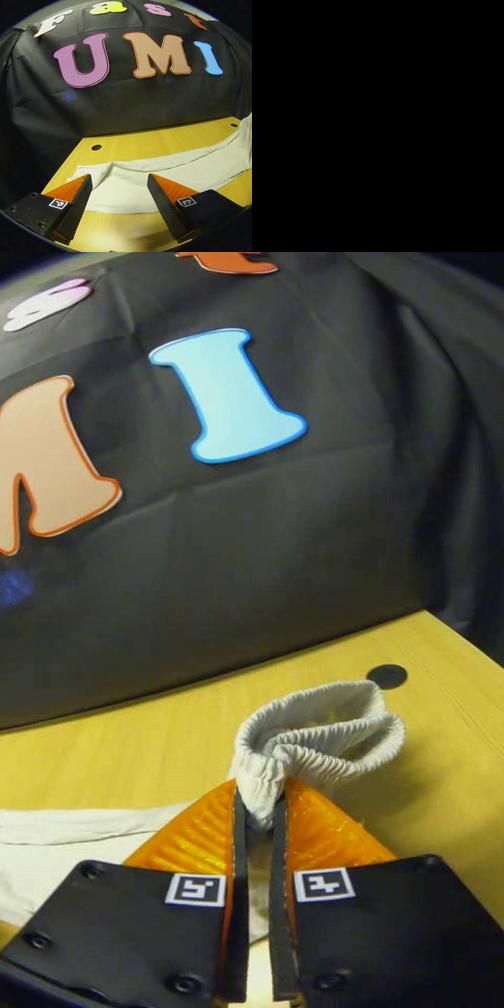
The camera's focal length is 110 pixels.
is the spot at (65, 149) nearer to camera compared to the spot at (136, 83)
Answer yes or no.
no
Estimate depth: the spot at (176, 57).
Relative to the camera, the spot at (176, 57) sits at a depth of 419 millimeters.
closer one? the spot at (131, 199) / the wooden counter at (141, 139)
The spot at (131, 199) and the wooden counter at (141, 139) differ in depth, and the closer of them is the spot at (131, 199).
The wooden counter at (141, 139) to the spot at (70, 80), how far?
distance from the wooden counter at (141, 139) to the spot at (70, 80) is roughly 489 millimeters
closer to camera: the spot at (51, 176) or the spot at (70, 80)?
For the spot at (51, 176) versus the spot at (70, 80), closer to the camera is the spot at (70, 80).
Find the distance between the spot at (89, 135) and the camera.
The z-distance from the camera to the spot at (89, 135) is 644 millimeters.
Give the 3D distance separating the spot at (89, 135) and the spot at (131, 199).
Measured in 3D, the distance from the spot at (89, 135) to the spot at (131, 199) is 503 millimeters.
